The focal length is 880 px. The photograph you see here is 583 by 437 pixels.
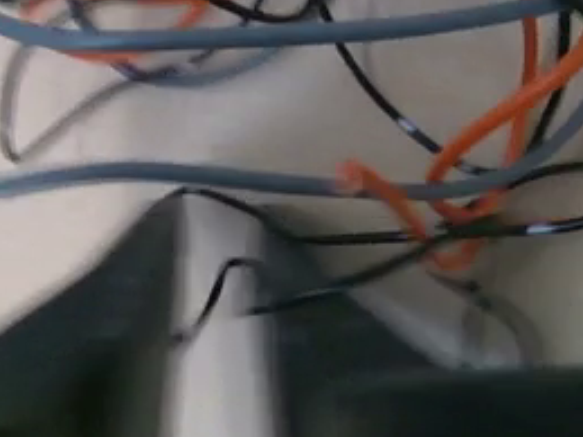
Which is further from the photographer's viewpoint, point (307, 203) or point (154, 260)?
point (307, 203)

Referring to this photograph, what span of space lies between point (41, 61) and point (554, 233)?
0.319ft

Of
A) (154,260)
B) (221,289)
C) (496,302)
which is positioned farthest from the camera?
(221,289)

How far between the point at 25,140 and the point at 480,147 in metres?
0.090

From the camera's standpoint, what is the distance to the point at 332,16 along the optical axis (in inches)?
5.33

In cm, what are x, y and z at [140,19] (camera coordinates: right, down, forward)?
(-2.6, -3.5, 15.0)

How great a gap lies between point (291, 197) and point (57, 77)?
52mm

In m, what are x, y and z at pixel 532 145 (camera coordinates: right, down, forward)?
(0.034, -0.011, 0.127)

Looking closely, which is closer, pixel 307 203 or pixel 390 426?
pixel 390 426

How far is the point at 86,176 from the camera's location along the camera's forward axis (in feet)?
0.539

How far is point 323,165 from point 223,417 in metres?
0.057

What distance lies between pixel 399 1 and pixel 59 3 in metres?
0.065

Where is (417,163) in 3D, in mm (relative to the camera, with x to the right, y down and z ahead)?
(19, -9, 138)

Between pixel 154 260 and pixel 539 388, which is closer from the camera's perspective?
pixel 539 388

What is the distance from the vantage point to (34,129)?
17.0cm

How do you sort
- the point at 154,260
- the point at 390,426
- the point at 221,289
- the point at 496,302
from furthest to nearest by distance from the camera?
1. the point at 221,289
2. the point at 496,302
3. the point at 154,260
4. the point at 390,426

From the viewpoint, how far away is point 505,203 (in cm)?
13.4

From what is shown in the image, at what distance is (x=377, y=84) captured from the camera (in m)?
0.137

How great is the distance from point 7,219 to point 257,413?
0.212 feet

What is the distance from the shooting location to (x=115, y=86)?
0.518 ft

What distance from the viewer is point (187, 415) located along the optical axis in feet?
0.579

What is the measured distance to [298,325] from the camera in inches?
3.65

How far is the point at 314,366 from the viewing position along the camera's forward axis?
81mm
